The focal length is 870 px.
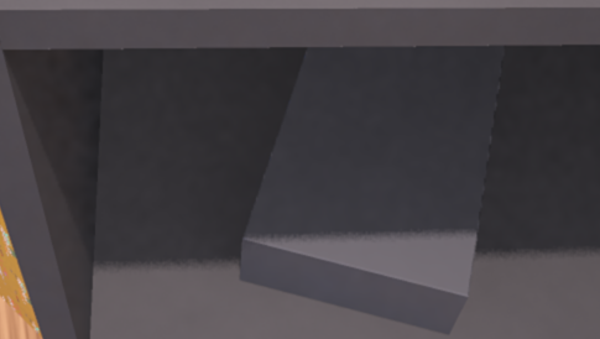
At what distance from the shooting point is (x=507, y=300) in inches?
19.10

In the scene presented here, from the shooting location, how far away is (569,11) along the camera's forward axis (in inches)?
10.25

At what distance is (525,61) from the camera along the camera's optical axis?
60.3cm

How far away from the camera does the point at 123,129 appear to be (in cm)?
53.5

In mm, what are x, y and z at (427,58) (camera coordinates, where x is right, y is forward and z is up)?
(77, 535, 67)

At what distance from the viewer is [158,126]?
53.8cm

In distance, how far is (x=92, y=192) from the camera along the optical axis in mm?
478

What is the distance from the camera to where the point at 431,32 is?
261 mm

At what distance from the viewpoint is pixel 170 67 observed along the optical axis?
57.0cm

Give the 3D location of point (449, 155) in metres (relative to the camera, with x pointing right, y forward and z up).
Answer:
(0.083, 0.489, 0.008)

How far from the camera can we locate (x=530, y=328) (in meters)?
0.47
